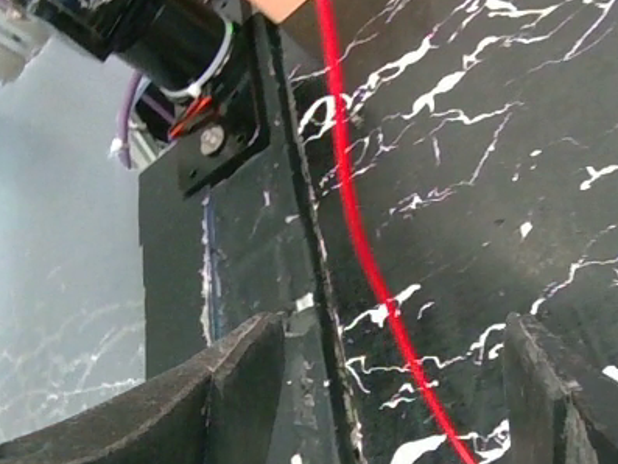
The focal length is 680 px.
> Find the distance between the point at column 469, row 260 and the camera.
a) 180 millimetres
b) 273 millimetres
b)
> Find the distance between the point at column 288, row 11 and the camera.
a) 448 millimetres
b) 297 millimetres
a)
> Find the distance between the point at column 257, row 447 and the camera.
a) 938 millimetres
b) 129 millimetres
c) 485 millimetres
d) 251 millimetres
b)
